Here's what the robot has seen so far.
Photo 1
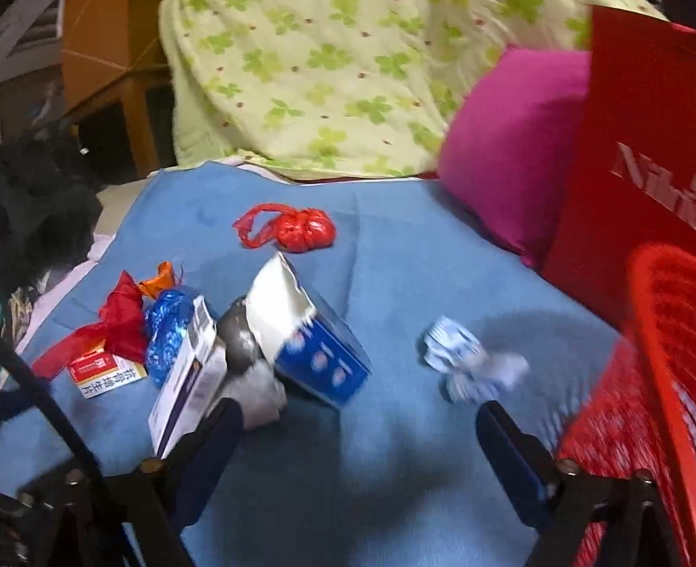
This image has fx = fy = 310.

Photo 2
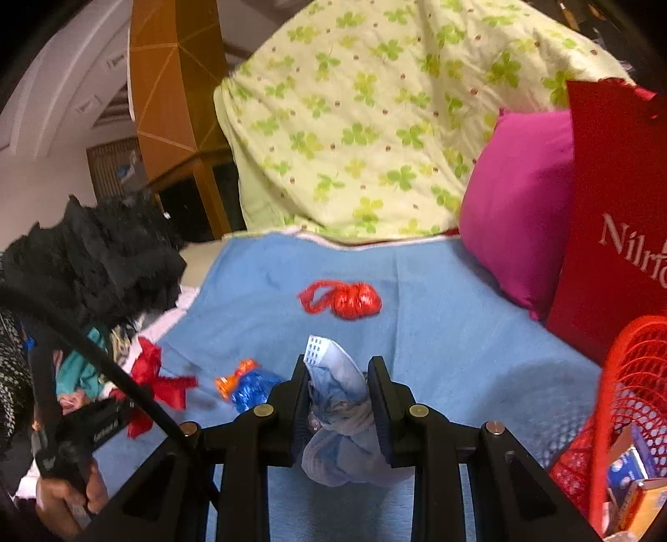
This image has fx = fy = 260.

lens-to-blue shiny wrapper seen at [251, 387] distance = 0.248 m
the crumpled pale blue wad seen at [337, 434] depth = 0.113 m
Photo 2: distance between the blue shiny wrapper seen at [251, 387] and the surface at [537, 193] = 0.450 m
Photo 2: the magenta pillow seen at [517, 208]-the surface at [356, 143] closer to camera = the magenta pillow seen at [517, 208]
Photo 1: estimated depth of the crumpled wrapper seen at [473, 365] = 0.207 m
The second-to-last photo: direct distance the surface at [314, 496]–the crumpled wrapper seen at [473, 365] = 0.143 m
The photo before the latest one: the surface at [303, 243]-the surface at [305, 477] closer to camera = the surface at [305, 477]
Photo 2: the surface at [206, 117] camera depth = 0.801 m
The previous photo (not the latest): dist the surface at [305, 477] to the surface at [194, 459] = 0.124 m
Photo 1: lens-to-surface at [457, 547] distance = 0.119 m
